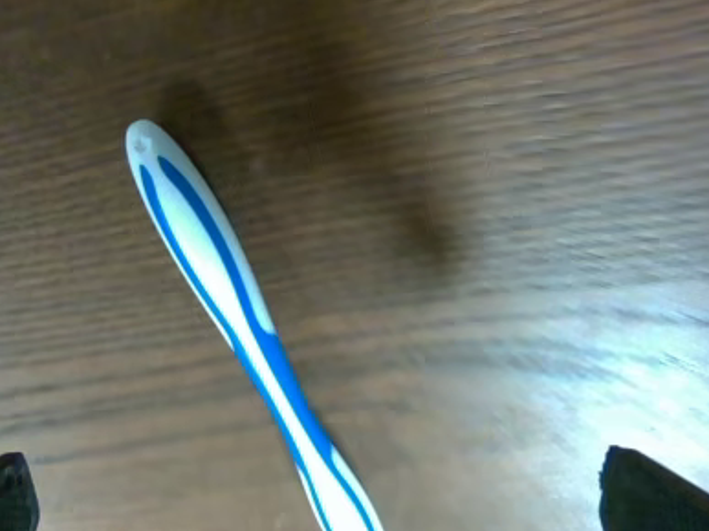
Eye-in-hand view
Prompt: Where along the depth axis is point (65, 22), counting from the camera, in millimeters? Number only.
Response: 111

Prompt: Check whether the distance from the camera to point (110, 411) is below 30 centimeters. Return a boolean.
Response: true

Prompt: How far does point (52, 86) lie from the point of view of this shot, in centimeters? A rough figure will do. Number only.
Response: 11

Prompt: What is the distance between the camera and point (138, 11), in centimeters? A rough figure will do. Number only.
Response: 11

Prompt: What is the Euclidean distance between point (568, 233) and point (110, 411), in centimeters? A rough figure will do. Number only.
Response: 11

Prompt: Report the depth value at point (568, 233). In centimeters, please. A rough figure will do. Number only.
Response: 13

